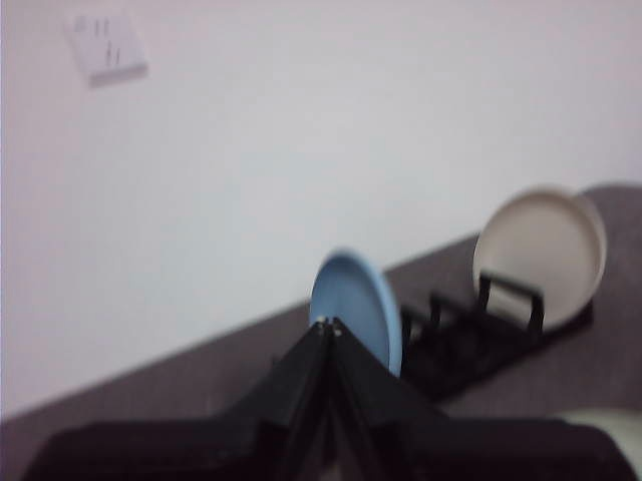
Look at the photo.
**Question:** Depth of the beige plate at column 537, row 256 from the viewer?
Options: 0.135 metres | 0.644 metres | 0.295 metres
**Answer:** 0.644 metres

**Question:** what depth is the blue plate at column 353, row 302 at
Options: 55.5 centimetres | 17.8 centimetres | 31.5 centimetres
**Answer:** 55.5 centimetres

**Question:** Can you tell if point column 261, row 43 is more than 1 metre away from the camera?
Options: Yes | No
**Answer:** No

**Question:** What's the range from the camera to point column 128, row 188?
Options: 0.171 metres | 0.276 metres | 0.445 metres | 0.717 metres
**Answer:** 0.717 metres

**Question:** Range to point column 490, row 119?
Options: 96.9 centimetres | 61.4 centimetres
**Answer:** 96.9 centimetres

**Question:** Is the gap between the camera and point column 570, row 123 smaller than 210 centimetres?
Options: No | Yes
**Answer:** Yes

